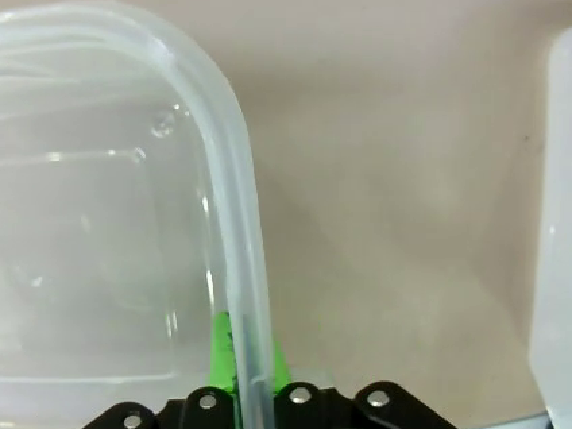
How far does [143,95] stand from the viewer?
179 mm

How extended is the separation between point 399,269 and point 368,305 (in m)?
0.02

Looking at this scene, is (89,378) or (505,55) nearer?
(505,55)

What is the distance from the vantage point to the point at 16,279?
0.20m

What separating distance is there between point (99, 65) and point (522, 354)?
23.7 centimetres

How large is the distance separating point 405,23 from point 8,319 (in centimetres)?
22.2

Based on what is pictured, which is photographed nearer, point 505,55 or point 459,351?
point 505,55

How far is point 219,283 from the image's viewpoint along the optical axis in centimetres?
20.5

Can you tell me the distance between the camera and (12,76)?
17.2 centimetres

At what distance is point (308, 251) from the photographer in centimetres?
20.3

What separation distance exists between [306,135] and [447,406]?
157 mm

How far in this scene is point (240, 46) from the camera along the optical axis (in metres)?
0.18

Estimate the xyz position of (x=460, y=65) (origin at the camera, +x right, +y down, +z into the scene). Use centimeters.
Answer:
(7.0, -5.9, 18.0)

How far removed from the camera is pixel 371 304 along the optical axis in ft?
0.69

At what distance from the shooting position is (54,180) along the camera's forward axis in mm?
189

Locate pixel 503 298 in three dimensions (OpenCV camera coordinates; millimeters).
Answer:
(103, 38, 214)

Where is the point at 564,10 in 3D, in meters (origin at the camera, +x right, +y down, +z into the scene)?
(0.121, -0.087, 0.173)

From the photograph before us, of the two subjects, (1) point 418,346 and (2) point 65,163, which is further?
(1) point 418,346

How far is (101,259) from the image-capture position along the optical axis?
0.20 metres

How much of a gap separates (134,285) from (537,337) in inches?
7.79

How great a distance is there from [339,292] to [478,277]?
0.06 m
